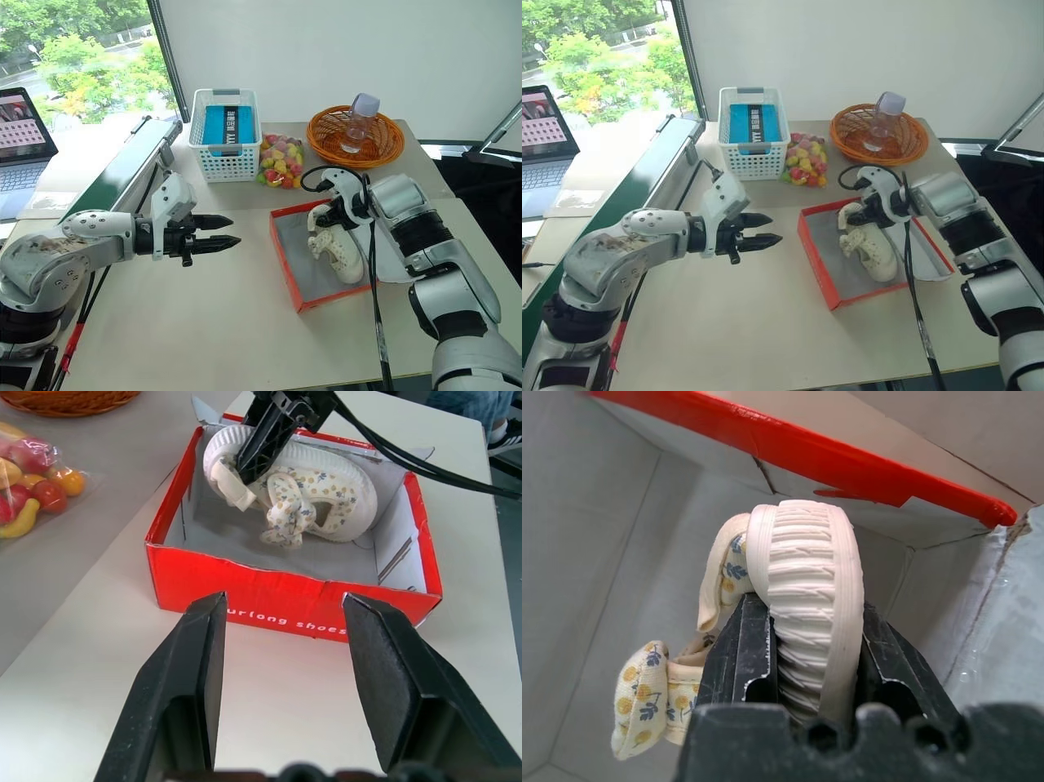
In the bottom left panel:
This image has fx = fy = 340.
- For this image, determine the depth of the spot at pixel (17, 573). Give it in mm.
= 275
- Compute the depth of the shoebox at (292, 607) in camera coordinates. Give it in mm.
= 241
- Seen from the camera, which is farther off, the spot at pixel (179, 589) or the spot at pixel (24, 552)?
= spot at pixel (24, 552)
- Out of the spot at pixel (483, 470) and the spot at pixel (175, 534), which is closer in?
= spot at pixel (175, 534)
